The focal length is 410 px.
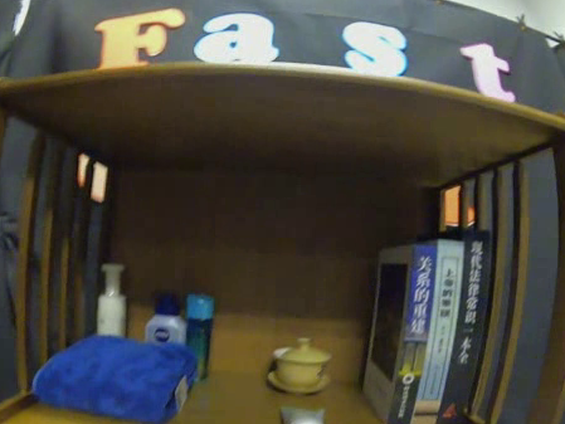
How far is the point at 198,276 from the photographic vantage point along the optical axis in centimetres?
63.8

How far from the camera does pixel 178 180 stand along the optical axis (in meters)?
0.656

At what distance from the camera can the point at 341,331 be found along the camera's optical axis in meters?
0.639

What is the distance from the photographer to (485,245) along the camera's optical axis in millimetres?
464

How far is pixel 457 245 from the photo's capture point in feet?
1.527

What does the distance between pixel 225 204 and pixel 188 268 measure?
135 millimetres

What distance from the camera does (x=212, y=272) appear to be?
641 mm

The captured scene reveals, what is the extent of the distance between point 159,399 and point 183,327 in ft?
0.595

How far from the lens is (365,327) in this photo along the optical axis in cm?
64.1

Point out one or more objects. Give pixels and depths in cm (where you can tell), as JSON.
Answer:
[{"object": "folded blue towel", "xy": [115, 378]}, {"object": "lidded tea cup", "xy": [298, 365], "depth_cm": 53.9}, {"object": "white bottle", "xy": [111, 302]}]

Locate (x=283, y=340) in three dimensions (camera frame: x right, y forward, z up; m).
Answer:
(0.005, 0.632, -0.238)

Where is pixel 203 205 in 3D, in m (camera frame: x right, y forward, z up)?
(-0.127, 0.653, 0.014)

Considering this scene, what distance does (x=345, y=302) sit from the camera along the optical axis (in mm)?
647

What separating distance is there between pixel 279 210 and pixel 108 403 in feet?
1.377
